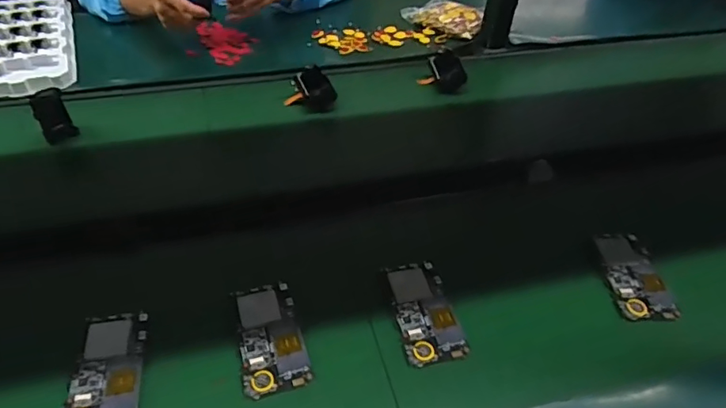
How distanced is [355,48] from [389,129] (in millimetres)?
191

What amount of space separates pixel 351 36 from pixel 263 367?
0.710 metres

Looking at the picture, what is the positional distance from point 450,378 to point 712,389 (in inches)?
10.40

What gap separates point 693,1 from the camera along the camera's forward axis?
1333 millimetres

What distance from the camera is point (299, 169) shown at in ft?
2.760

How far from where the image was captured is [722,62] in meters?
1.193

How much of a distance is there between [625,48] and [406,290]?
819 mm

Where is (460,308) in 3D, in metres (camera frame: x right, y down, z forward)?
(0.105, 0.113, 0.557)

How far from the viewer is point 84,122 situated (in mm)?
774

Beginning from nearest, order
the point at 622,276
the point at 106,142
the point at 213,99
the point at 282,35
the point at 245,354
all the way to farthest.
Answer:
the point at 245,354 < the point at 622,276 < the point at 106,142 < the point at 213,99 < the point at 282,35

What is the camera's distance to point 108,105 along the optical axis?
810 mm

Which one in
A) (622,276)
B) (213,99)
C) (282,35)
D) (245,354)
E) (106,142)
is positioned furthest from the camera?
(282,35)

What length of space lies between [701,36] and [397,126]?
2.480 ft

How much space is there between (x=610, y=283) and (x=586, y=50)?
2.039 feet

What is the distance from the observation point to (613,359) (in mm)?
528

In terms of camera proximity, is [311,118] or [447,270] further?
[311,118]

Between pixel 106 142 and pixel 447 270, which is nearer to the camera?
pixel 447 270

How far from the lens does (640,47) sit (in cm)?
110.6

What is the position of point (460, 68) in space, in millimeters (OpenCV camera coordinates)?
(166, -232, 887)

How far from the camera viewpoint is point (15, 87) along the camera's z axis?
31.03 inches

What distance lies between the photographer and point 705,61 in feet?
3.786

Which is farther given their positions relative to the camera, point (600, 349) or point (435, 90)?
point (435, 90)

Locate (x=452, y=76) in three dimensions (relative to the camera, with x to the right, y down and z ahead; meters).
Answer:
(0.152, -0.217, 0.882)
